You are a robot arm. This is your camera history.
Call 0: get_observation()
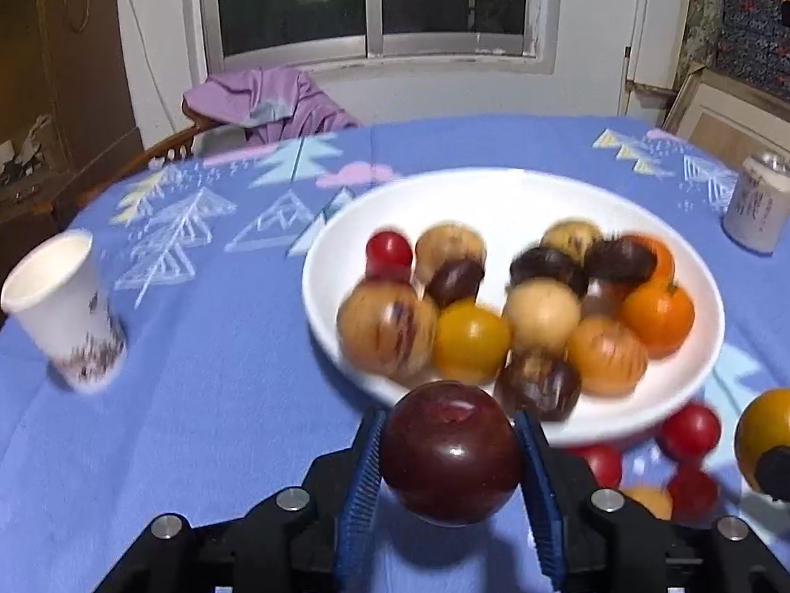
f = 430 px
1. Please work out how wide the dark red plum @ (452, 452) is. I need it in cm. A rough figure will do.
3
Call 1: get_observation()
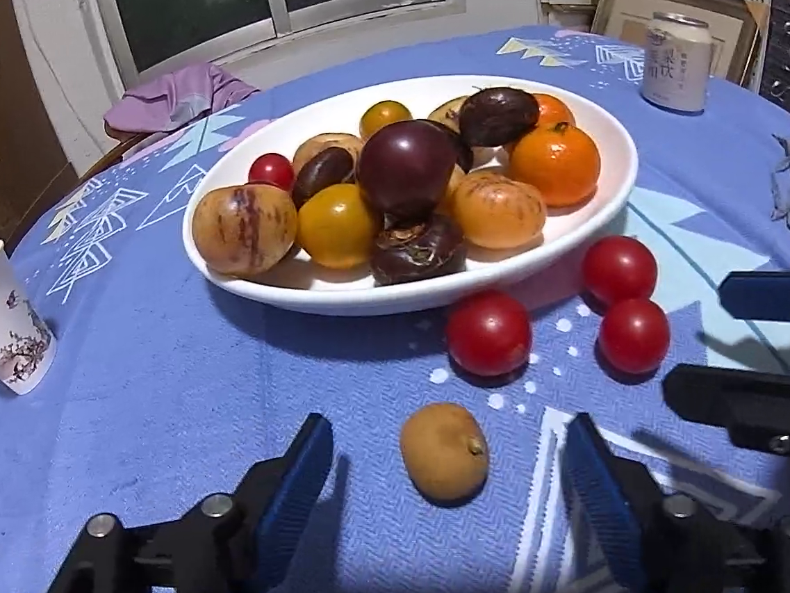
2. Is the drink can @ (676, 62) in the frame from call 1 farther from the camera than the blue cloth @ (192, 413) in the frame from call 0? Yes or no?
yes
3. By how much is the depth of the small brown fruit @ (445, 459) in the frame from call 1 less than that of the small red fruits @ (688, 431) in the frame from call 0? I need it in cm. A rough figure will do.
6
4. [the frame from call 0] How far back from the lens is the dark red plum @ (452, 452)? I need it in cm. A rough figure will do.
10
